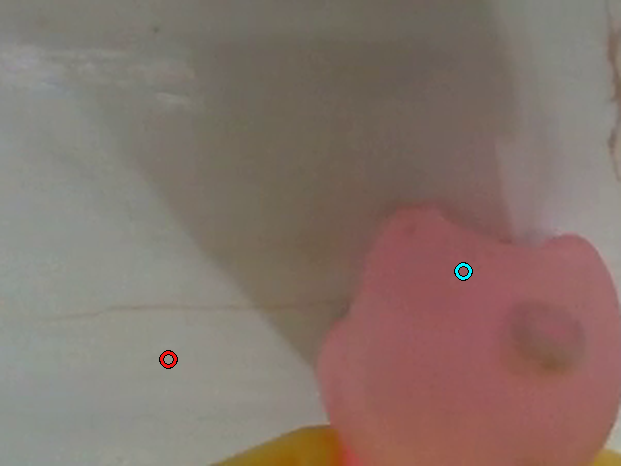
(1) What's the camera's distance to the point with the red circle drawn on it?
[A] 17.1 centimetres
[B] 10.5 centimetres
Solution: B
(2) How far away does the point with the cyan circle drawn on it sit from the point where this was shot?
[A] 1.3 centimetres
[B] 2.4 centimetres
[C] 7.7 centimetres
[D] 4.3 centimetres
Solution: C
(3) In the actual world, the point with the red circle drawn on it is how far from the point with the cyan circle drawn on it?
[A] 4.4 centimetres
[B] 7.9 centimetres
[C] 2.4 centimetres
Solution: A
